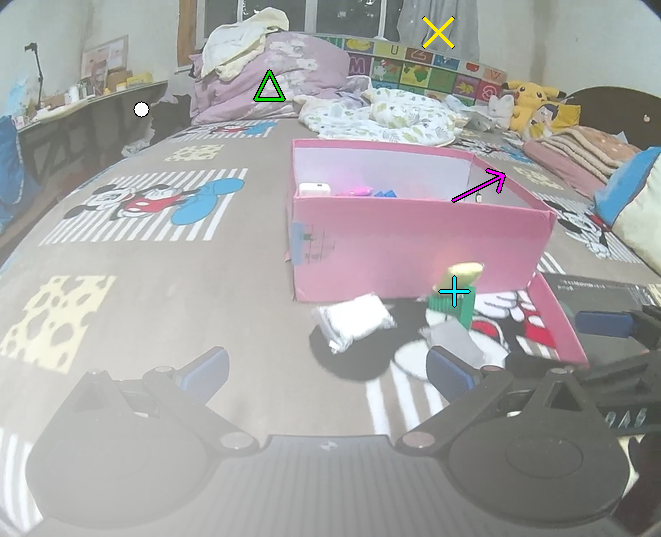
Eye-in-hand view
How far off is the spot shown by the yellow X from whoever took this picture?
49.4 in
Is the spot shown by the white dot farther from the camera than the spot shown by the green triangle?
Yes
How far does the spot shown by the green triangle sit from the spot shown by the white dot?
41.2 in
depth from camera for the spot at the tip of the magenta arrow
13.8 in
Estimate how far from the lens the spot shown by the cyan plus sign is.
11.1 in
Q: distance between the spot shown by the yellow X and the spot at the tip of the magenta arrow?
62.1 in
